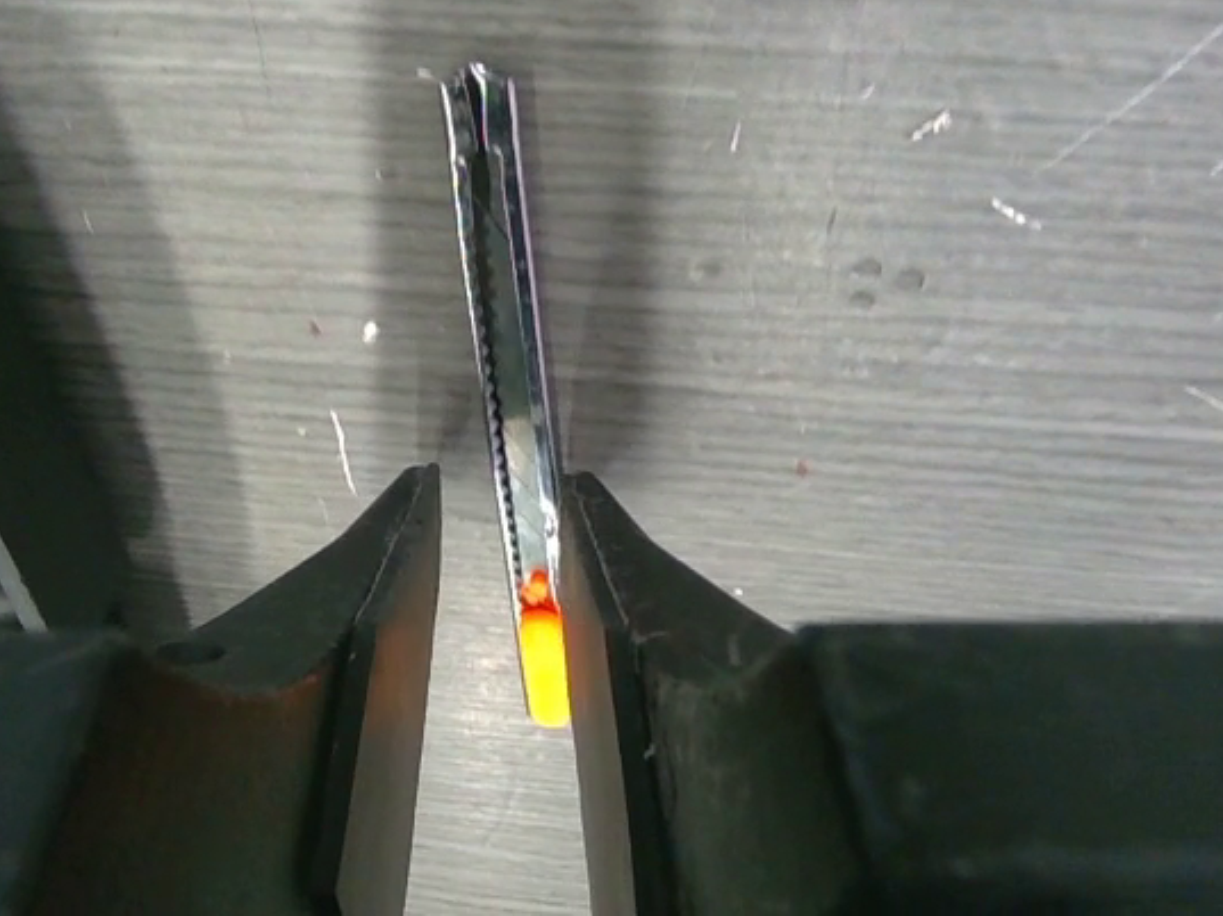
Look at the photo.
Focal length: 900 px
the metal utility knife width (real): 0.010 meters.
